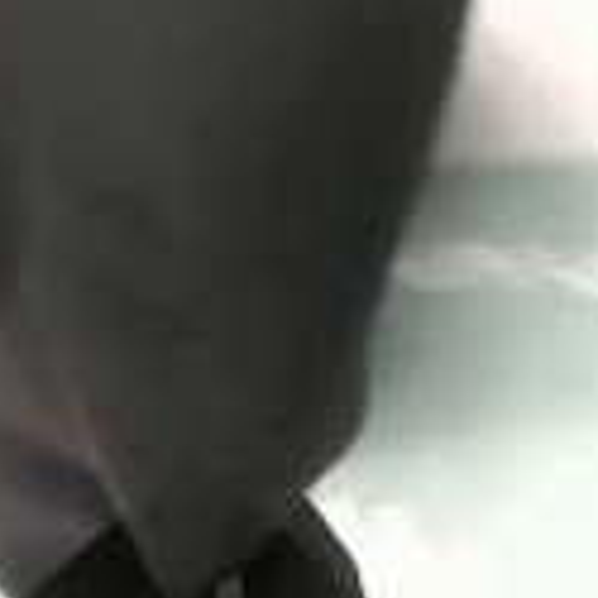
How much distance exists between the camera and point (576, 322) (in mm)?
214

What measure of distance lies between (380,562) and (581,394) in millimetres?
68

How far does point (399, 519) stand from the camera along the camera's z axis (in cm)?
25.2

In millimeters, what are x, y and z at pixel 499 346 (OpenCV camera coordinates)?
(40, 10, 226)

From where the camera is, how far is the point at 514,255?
218mm

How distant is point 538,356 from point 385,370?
0.119 ft

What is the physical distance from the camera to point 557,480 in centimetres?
22.5

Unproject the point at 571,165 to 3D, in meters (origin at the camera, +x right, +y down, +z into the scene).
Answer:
(0.049, -0.024, 0.206)

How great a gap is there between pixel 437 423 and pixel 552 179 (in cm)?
6.0

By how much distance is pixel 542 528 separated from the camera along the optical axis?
0.229 metres

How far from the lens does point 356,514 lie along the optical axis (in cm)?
25.9

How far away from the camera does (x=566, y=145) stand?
0.206 meters

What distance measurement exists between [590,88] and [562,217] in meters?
0.024

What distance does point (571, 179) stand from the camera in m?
0.207

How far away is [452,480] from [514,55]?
0.297 feet

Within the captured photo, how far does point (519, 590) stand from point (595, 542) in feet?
0.075

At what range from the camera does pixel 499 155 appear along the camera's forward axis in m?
0.215

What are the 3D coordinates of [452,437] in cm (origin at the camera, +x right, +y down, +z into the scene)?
(3.2, 3.0, 23.8)
